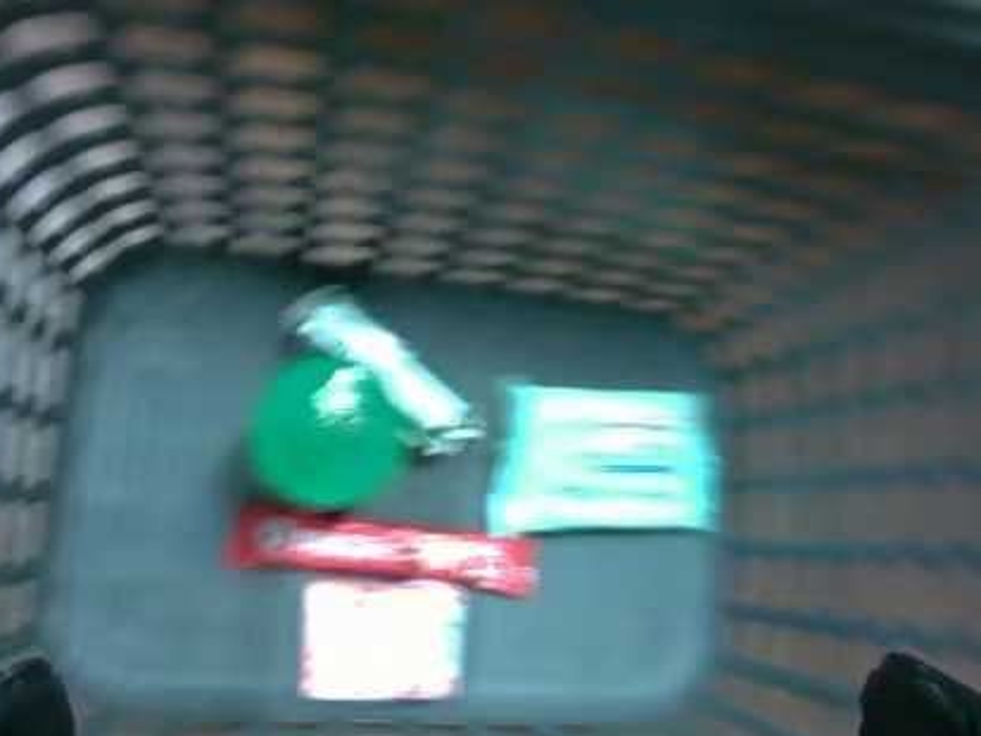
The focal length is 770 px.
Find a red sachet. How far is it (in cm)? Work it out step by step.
Position in the image: (286, 537)
Edges: (232, 533), (532, 566)
Apparent size = √((532 − 232)² + (566 − 533)²) = 302 px
Real size ≈ 15.8 cm
Distance from the camera = focal length × real size / apparent size = 770 × 15.8 / 302 = 40.3 cm
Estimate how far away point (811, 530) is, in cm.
37.1
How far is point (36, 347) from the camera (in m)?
0.332
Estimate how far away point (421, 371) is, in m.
0.420
